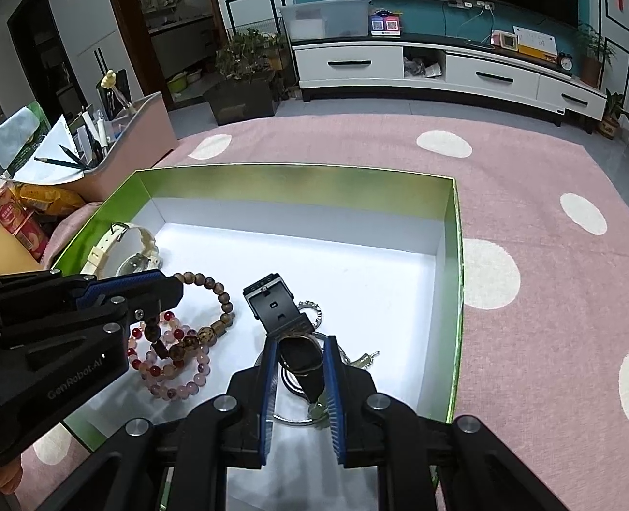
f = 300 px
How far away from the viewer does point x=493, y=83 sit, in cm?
125.1 cm
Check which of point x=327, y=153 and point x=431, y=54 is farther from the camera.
point x=431, y=54
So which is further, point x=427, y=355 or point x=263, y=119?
point x=263, y=119
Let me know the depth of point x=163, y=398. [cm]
16.5 cm
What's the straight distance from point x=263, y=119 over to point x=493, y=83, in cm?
157.8 cm
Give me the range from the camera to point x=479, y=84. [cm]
128.5 cm
